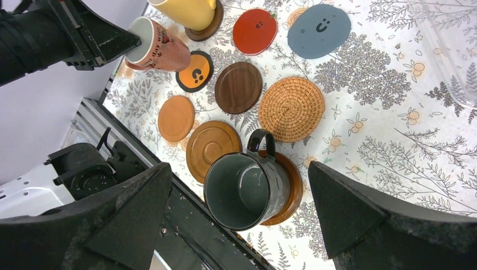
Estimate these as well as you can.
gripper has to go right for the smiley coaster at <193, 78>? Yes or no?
No
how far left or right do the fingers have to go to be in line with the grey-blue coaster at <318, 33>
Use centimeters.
11.5 centimeters to the right
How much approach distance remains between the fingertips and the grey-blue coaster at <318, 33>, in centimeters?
26.6 centimeters
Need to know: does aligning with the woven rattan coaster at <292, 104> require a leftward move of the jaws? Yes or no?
No
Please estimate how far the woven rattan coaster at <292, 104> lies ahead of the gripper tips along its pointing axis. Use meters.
0.186 meters
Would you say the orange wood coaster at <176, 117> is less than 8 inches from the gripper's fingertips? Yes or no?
No
